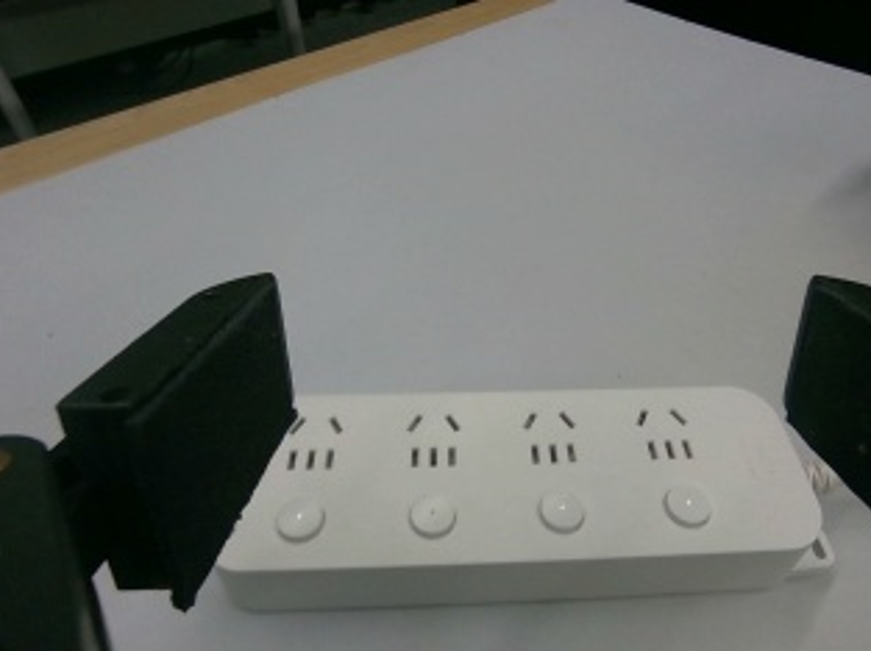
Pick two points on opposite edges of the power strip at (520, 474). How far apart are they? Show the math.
True size ~ 7.2 cm
Opposite edges: (518, 394), (525, 600)
Size in pixels = sqrt((525 - 518)**2 + (600 - 394)**2) = 206 px
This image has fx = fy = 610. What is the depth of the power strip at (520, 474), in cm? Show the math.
Distance from the camera = focal length * true size / size in pixels = 610 * 7.2 / 206 = 21.3 cm
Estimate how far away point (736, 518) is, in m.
0.198
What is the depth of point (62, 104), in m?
1.612
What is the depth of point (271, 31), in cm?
201.6
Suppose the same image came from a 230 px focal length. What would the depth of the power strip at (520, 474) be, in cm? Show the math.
Distance from the camera = focal length * true size / size in pixels = 230 * 7.2 / 206 = 8.0 cm
